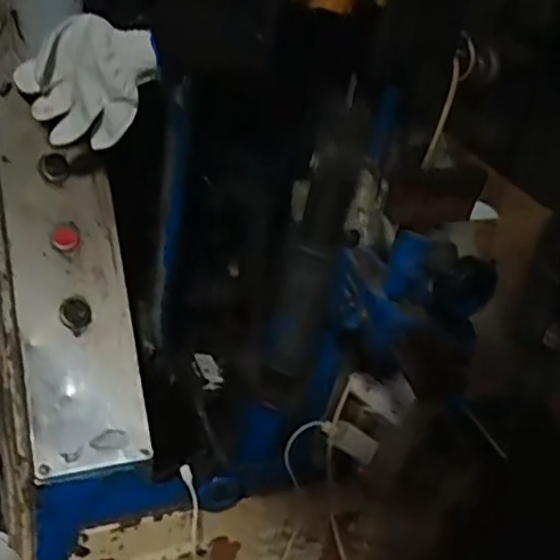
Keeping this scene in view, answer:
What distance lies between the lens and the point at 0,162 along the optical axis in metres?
0.84

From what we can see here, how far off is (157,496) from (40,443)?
0.490 feet

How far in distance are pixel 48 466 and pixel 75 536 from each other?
0.10 meters

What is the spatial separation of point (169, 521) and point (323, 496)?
211 millimetres

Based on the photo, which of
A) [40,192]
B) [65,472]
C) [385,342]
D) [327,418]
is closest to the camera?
[385,342]

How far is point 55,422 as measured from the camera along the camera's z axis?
77.0 centimetres

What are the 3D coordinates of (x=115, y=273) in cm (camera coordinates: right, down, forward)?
(-19.3, -0.7, 84.4)

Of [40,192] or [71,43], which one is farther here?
[40,192]

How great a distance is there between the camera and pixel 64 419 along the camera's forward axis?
2.548ft

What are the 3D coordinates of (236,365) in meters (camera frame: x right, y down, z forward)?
(-0.061, 0.120, 1.000)

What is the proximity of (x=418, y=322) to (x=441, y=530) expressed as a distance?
50.0cm

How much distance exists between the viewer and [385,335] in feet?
2.24

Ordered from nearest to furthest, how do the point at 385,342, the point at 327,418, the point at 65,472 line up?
the point at 385,342, the point at 65,472, the point at 327,418

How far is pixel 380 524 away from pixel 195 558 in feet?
0.89

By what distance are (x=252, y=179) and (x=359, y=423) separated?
0.38 metres

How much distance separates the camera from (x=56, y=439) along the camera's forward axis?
0.77m

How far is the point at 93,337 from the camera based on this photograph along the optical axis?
816 millimetres

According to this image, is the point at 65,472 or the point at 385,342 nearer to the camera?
the point at 385,342

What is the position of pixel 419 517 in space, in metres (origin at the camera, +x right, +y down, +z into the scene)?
(0.198, 0.337, 1.012)

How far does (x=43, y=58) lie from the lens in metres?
0.71

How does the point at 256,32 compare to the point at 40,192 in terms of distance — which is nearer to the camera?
the point at 256,32

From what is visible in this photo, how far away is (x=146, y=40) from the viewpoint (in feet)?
2.26

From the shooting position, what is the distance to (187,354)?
981 millimetres
